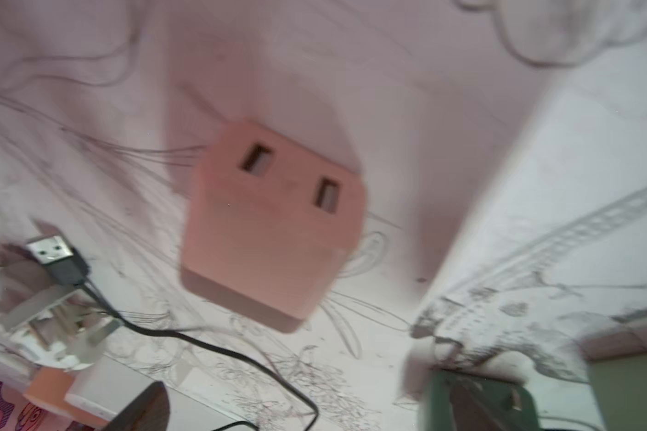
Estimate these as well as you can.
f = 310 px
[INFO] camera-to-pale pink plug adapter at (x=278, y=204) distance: 0.070 meters
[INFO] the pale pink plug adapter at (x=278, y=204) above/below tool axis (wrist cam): Up: 0.060 meters
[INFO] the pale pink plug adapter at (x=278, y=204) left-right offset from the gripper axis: Left: 0.007 meters
